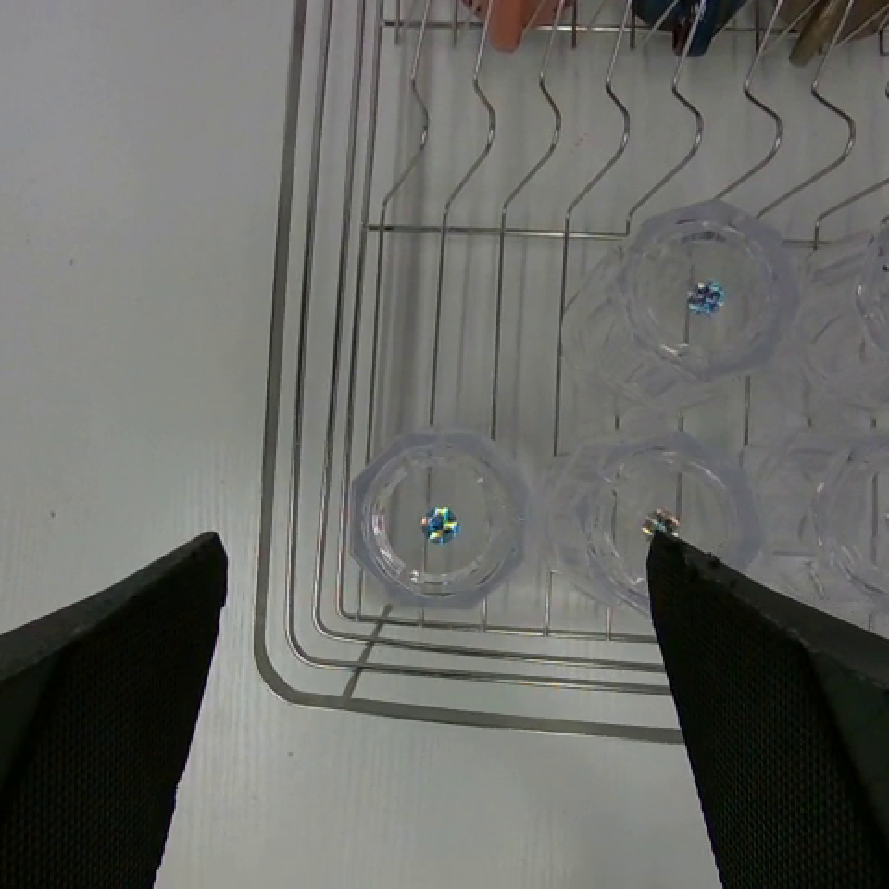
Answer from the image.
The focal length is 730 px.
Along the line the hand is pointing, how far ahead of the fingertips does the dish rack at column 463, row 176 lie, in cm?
About 27.6 centimetres
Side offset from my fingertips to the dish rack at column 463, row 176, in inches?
Right: 0.6 inches
